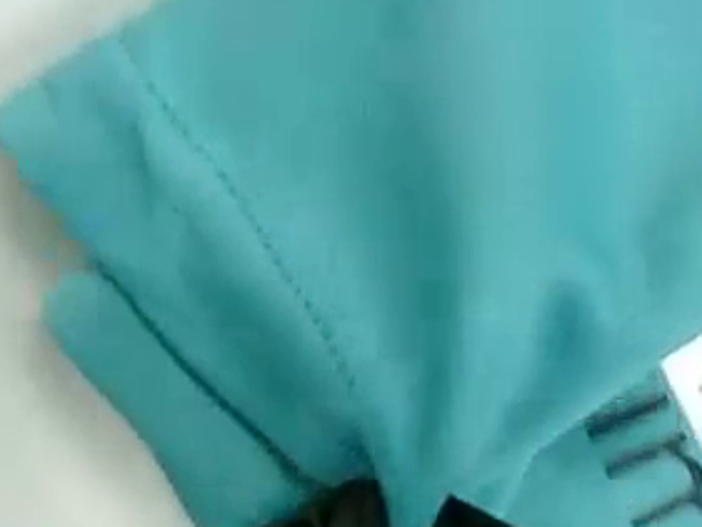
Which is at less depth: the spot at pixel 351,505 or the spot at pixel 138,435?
spot at pixel 351,505
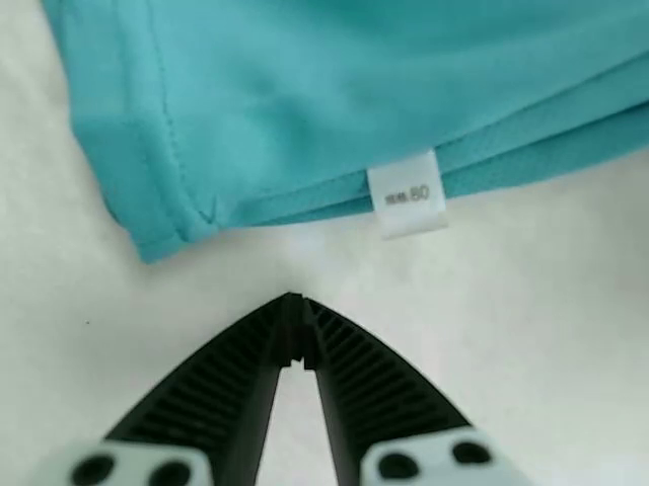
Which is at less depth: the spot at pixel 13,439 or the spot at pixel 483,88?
spot at pixel 483,88
